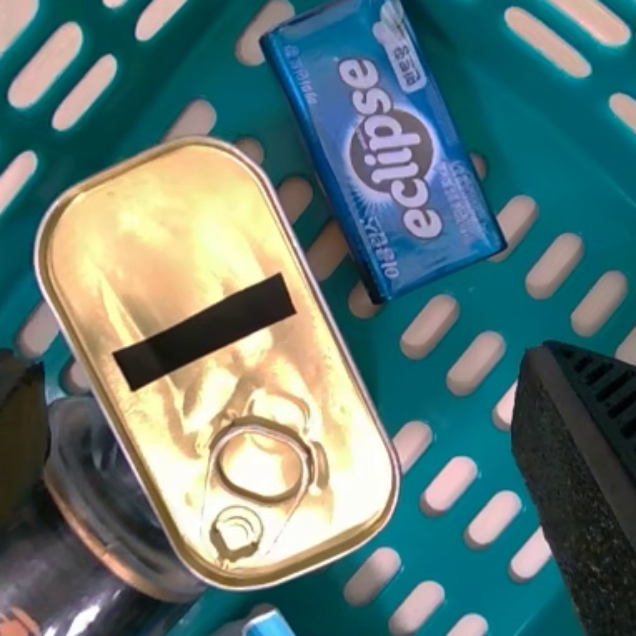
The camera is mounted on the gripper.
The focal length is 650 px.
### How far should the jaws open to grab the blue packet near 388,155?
0.036 meters.

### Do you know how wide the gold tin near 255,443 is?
0.055 meters.

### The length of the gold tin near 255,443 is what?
0.101 meters.

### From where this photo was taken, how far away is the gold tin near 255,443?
0.148 meters.

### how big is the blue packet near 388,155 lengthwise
0.075 meters.

